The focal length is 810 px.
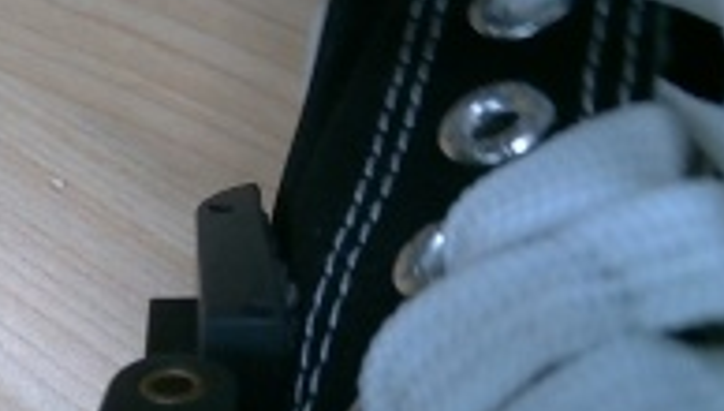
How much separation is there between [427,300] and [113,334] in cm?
8.2

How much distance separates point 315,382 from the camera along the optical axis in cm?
7.8

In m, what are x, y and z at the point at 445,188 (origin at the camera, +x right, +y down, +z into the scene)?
(0.008, -0.002, 0.082)

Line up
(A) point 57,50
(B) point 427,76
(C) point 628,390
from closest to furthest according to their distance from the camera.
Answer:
(C) point 628,390, (B) point 427,76, (A) point 57,50

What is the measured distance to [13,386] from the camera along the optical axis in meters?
0.13

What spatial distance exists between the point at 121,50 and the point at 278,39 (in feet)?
0.09

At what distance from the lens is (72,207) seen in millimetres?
137

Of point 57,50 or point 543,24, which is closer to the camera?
point 543,24

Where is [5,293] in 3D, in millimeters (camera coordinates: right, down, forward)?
(-63, 16, 135)

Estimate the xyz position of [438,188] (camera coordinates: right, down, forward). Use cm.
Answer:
(0.7, -0.2, 8.2)

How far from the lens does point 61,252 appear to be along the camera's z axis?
136 millimetres

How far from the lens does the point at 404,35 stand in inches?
3.48

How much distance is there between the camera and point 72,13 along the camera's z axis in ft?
0.46

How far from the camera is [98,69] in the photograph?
13.9 centimetres

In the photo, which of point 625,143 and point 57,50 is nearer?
point 625,143

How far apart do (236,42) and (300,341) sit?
0.246 ft

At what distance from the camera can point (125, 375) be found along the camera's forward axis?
7.1cm

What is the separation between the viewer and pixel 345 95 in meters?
0.09

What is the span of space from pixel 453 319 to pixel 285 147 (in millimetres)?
75

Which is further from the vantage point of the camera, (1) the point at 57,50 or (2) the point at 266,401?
(1) the point at 57,50

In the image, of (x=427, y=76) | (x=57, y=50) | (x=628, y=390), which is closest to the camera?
(x=628, y=390)
